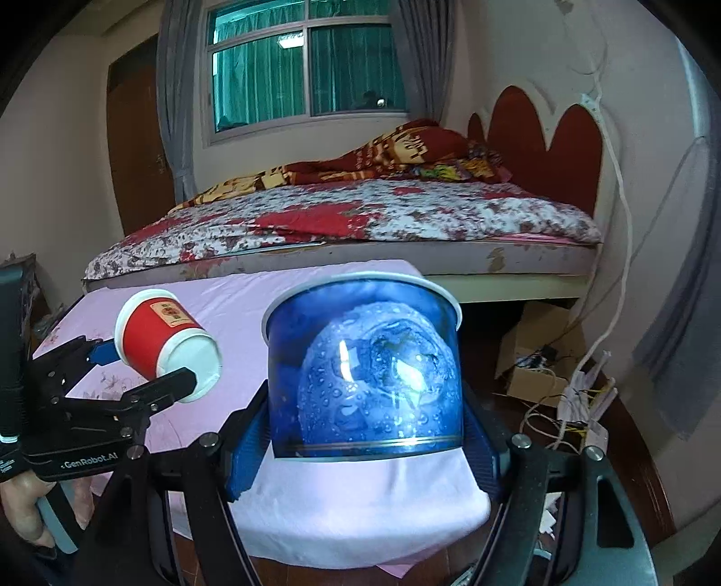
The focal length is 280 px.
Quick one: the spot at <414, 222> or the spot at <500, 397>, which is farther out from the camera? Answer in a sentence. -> That's the spot at <500, 397>.
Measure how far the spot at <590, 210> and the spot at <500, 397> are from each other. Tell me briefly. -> About 722 millimetres apart.
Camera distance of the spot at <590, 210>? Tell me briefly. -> About 667 millimetres from the camera.
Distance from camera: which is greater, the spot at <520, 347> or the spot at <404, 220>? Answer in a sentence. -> The spot at <520, 347> is farther.
